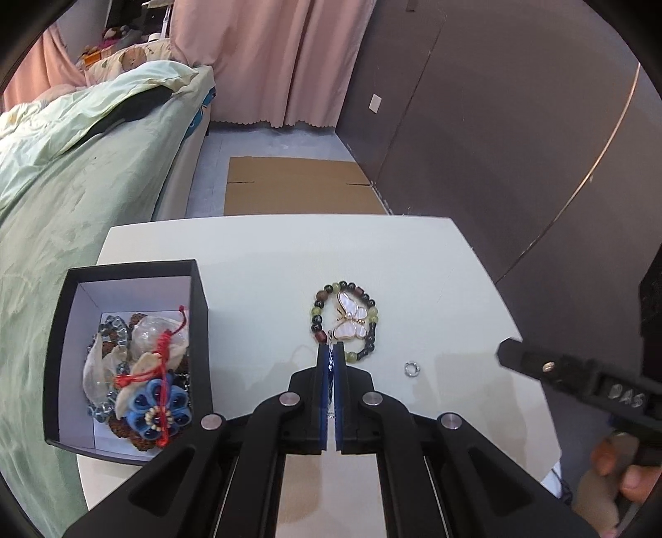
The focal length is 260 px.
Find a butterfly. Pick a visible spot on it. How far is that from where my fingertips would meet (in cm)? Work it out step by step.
Where the fingertips would meet: pixel (330, 350), depth ≈ 13.1 cm
Butterfly: pixel (352, 322), depth ≈ 20.6 cm
Ahead = object depth - fingertip depth = 20.6 - 13.1 = 7.5 cm
Right of the fingertips ≈ 1.8 cm
Down from the fingertips ≈ -0.4 cm
Total distance = √(ahead² + right² + down²) = √(7.5² + 1.8² + (-0.4)²) = 7.7 cm
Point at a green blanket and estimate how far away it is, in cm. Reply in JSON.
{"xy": [136, 165], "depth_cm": 29.2}
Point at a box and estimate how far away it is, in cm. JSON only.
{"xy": [123, 290], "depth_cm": 13.3}
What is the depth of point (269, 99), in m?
1.158
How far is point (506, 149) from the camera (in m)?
0.501
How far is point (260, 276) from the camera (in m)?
0.213
